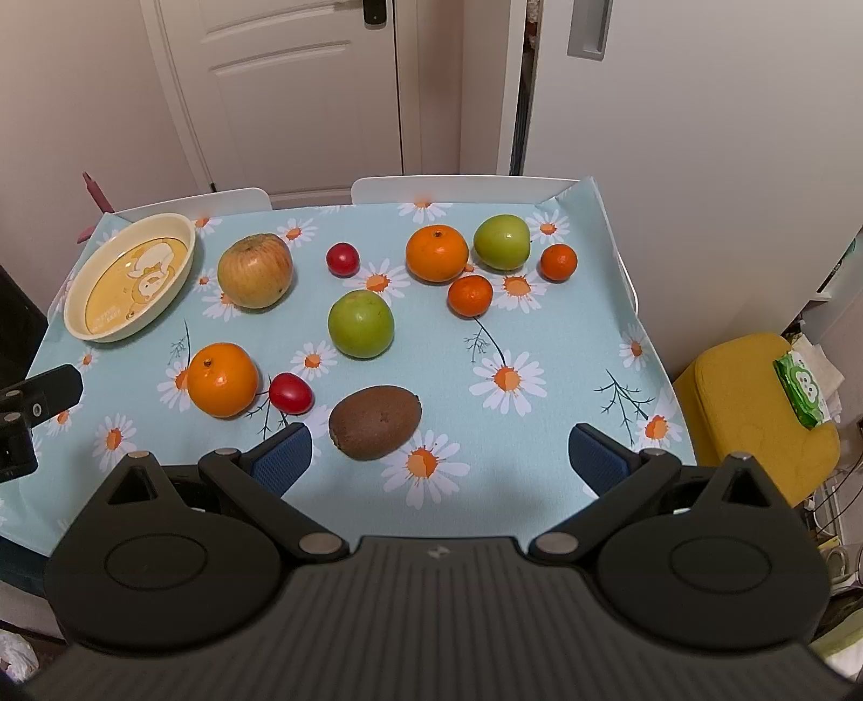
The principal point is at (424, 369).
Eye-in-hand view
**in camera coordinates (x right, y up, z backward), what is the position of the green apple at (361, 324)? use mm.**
(-58, 5, -309)

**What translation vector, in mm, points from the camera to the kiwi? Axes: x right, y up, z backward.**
(-40, -59, -265)

